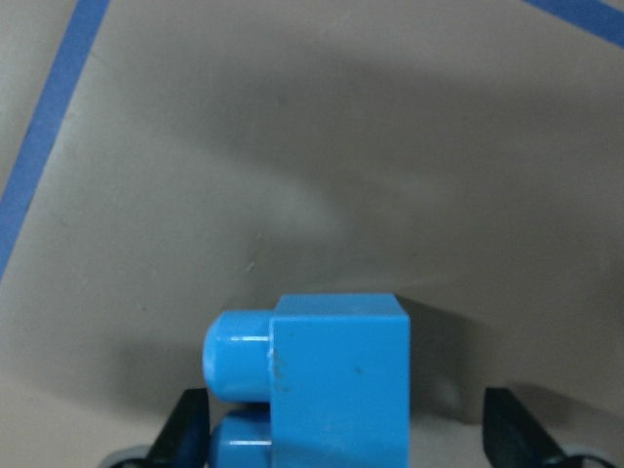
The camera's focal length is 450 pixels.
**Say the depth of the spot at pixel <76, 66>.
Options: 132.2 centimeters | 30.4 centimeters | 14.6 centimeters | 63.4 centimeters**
14.6 centimeters

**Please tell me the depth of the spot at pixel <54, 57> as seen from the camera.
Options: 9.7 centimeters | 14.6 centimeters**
14.6 centimeters

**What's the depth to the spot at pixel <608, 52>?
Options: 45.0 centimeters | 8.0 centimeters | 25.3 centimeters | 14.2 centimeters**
14.2 centimeters

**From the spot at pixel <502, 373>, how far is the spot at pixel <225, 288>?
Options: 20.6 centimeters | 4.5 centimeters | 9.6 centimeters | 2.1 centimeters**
9.6 centimeters

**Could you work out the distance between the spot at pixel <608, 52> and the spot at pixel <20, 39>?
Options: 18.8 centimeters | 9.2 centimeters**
18.8 centimeters

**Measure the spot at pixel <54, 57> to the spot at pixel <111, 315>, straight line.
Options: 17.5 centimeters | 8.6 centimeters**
8.6 centimeters

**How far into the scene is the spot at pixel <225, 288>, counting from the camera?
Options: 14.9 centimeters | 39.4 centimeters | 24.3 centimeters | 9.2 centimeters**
14.9 centimeters

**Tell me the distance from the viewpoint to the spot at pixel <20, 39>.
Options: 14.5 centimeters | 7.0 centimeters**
14.5 centimeters

